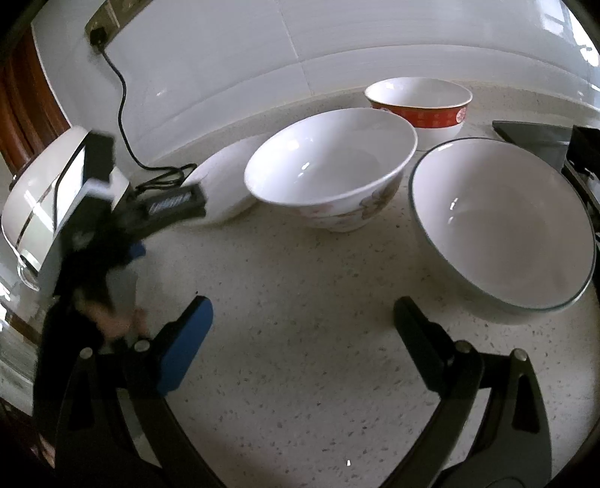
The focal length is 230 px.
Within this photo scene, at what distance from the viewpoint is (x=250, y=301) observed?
0.592 ft

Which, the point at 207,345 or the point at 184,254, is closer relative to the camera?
the point at 207,345

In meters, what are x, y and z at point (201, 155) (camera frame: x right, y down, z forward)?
(-0.187, -0.152, 0.380)

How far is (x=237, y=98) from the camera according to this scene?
1.203ft

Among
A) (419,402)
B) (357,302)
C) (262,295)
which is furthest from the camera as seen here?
(262,295)

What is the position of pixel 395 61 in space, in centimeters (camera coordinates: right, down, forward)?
(17.3, -33.0, 31.2)

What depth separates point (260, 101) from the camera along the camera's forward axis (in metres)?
0.38

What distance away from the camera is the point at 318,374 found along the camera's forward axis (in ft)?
0.43

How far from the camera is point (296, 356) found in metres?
0.14

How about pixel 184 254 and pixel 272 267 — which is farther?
pixel 184 254

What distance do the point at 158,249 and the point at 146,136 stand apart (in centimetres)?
28.6

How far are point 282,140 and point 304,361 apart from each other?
18.8 cm

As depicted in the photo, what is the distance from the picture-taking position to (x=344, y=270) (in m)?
0.17

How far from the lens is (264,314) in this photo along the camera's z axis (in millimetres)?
170

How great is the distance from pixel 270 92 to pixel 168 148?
241mm

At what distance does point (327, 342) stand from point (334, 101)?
14.40 inches

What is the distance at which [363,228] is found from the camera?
192 mm
